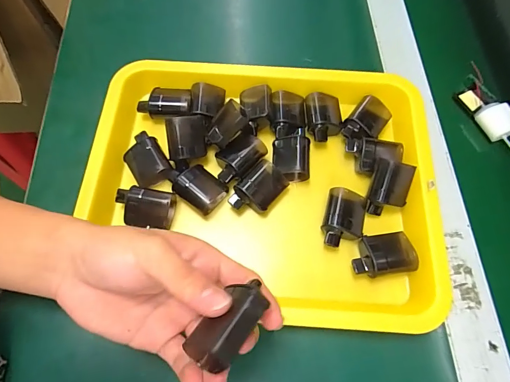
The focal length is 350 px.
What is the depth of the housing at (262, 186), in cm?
33.8
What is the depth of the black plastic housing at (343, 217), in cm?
33.0
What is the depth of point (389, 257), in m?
0.308
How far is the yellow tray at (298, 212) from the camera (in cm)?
34.3
